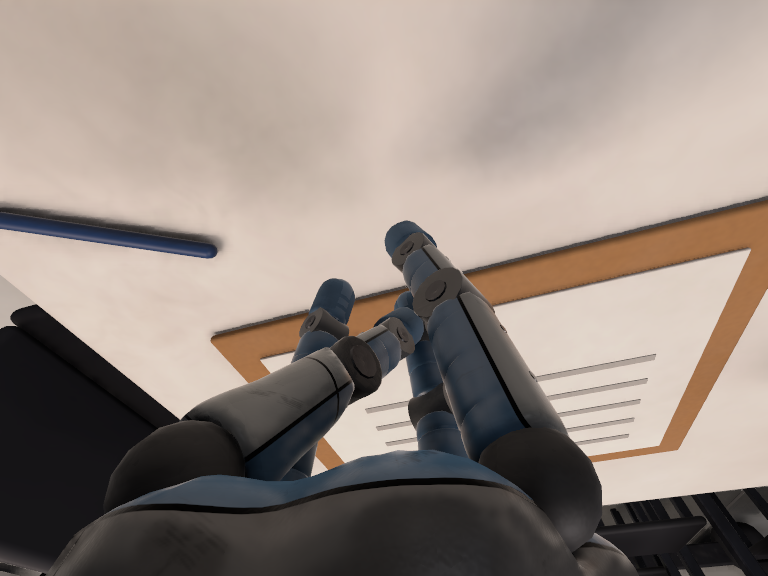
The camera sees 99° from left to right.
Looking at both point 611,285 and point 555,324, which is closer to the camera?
point 611,285

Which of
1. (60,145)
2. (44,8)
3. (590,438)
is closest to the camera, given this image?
(44,8)

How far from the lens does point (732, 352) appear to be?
11.71 inches

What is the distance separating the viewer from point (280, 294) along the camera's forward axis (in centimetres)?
24.3

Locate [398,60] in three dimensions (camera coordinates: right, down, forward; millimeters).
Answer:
(7, -109, 157)

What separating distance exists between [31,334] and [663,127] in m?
0.966

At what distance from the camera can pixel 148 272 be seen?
0.749 feet

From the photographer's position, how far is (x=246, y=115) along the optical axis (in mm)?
170

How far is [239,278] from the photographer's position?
0.233 m

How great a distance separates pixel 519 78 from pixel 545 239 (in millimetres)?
100

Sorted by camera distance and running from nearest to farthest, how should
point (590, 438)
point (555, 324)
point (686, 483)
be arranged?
1. point (555, 324)
2. point (590, 438)
3. point (686, 483)

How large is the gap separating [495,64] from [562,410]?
0.314 metres

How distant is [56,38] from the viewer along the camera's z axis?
0.148m

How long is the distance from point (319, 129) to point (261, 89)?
3.2 centimetres

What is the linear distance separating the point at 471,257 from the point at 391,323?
0.139m

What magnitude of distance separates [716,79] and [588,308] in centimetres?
14.5

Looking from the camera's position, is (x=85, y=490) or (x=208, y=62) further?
(x=85, y=490)

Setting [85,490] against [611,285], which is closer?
[611,285]

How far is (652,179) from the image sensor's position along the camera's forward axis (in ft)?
0.643

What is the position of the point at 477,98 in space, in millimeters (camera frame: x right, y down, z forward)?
(48, -97, 167)

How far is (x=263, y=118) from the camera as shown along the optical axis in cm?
17.1

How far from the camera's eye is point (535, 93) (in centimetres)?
16.7

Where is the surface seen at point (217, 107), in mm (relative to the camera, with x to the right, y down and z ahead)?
(-85, -92, 167)
